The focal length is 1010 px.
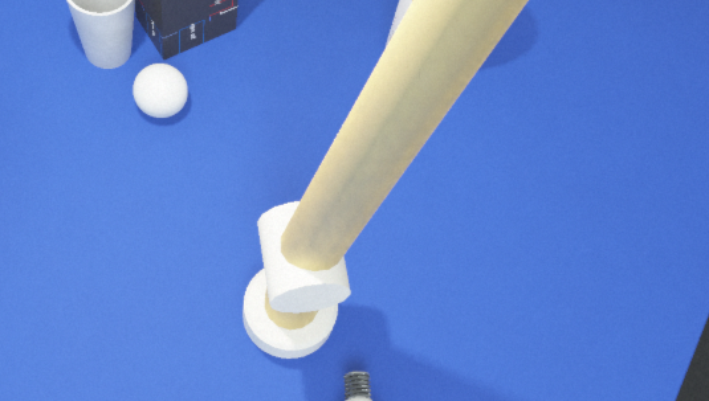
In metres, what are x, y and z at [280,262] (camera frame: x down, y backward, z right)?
(0.052, -0.836, -0.062)

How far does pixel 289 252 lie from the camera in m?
0.821

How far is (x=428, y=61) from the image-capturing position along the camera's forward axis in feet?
1.866

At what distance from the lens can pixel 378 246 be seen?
1051mm

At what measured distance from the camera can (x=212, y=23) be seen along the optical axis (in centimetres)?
110.1

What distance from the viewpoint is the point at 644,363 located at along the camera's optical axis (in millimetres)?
1038

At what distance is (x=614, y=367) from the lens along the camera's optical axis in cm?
103.1

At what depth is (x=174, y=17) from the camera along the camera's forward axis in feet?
3.447

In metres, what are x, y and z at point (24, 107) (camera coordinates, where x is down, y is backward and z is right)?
(-0.097, -1.060, -0.347)

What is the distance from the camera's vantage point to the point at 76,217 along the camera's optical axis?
3.332 ft

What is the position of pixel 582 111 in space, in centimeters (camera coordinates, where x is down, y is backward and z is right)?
(-10.2, -116.1, 26.1)

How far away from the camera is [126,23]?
102.9 centimetres
